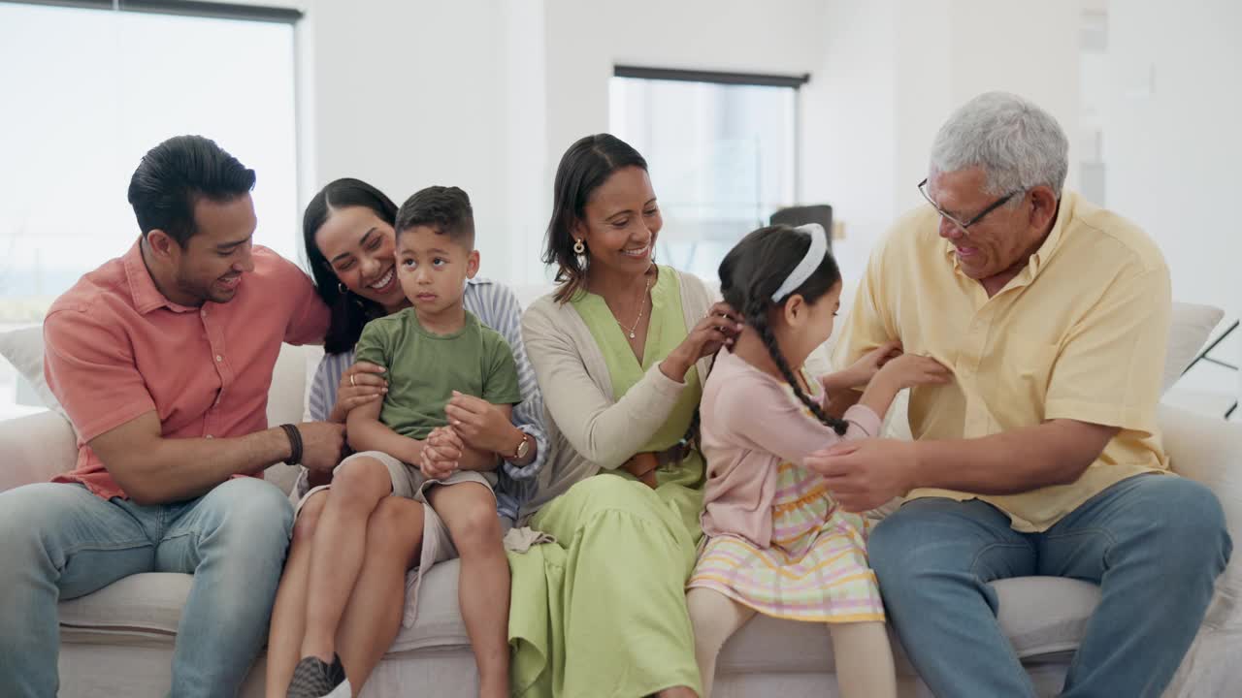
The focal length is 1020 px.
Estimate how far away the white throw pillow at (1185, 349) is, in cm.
216.8
